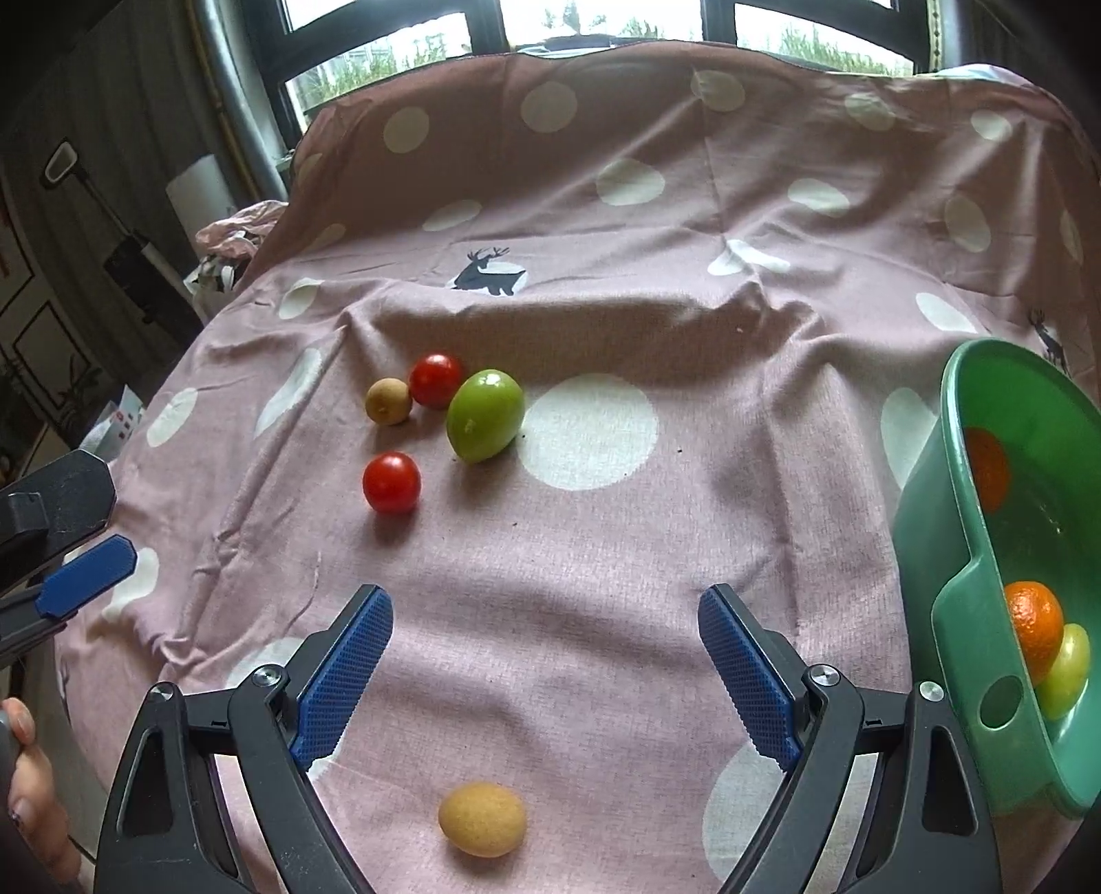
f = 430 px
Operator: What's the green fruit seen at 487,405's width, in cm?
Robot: around 4.1 cm
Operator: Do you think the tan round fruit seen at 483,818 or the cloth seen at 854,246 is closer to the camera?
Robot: the tan round fruit
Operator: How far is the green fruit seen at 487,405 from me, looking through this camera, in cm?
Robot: around 18.5 cm
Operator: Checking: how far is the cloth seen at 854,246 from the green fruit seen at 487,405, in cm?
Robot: around 37.5 cm
